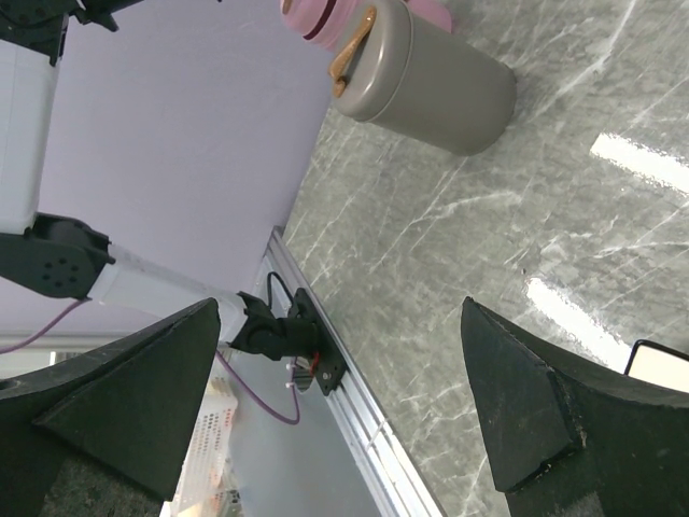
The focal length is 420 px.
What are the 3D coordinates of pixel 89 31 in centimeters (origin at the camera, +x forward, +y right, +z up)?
(60.6, -38.0, 32.5)

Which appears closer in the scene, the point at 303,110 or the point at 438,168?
the point at 438,168

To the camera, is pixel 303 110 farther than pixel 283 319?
Yes

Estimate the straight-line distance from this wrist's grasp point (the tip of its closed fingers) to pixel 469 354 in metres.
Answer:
0.047

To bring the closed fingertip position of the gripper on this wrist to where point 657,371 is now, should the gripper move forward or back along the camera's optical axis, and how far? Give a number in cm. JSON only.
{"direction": "forward", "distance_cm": 12.7}

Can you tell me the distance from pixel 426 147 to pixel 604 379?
483 millimetres

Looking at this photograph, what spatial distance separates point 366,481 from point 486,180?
16.04 inches

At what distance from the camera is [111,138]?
2.271 feet

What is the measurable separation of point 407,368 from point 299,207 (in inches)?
16.63

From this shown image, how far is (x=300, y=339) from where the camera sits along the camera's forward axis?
0.663 m

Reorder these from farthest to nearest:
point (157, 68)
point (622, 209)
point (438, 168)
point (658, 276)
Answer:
point (157, 68), point (438, 168), point (622, 209), point (658, 276)

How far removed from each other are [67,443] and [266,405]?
29.57 inches

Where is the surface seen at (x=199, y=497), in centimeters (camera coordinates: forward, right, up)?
(102.4, -37.3, -58.8)

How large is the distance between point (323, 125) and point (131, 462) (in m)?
0.744

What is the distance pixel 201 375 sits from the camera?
13.2cm

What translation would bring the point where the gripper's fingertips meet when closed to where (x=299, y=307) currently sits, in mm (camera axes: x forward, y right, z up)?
(596, -87, -71)

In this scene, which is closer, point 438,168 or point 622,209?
point 622,209

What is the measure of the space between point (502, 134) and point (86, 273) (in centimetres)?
46.9

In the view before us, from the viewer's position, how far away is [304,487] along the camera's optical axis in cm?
68.2

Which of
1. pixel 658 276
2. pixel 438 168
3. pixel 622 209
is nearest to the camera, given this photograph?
pixel 658 276

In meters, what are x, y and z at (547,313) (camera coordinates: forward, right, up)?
(0.372, 0.172, -0.051)

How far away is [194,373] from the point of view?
0.414ft

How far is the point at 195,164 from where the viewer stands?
2.521 feet

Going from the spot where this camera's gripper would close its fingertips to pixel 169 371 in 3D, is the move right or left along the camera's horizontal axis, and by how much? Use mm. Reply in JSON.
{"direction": "left", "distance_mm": 42}

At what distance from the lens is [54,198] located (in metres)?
0.707

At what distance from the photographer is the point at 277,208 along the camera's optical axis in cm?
88.1

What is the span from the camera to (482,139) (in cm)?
43.6
